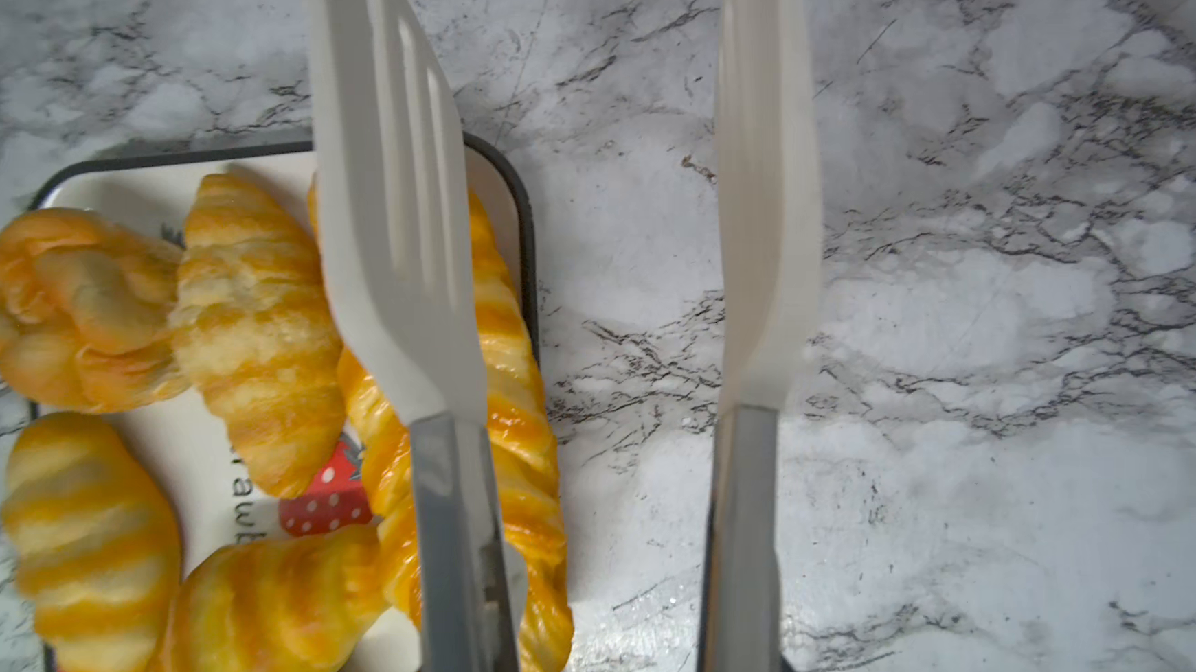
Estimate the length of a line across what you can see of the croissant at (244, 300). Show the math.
Physical size ≈ 14.3 cm
Edges: (213, 174), (294, 496)
Apparent size = √((294 − 213)² + (496 − 174)²) = 332 px
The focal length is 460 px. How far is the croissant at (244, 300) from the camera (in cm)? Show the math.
Depth = focal length × physical size ÷ apparent size = 460 × 14.3 ÷ 332 = 19.8 cm
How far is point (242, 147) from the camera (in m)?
0.241
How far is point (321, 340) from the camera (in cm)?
20.6
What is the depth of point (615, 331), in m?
0.221
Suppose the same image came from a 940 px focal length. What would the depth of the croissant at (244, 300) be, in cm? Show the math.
Depth = focal length × physical size ÷ apparent size = 940 × 14.3 ÷ 332 = 40.5 cm
